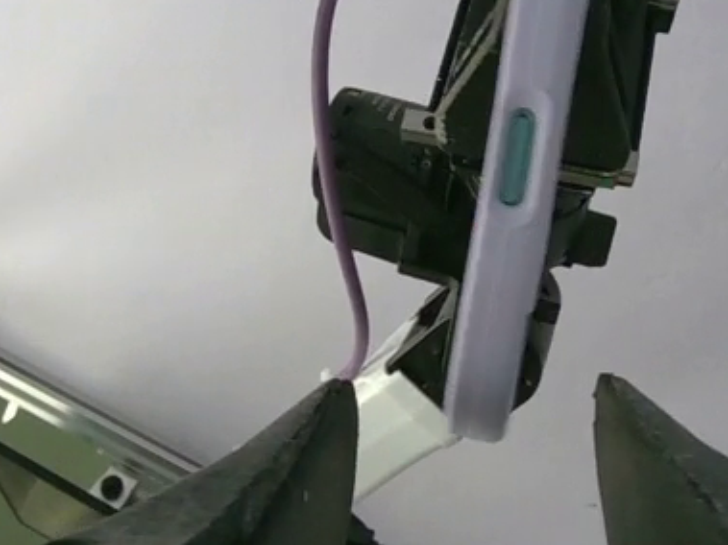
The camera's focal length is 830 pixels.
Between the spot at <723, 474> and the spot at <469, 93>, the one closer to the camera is the spot at <723, 474>.
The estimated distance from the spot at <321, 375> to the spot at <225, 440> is 5.3 in.
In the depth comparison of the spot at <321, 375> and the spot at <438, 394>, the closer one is the spot at <438, 394>.
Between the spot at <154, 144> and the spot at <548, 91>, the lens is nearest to the spot at <548, 91>.
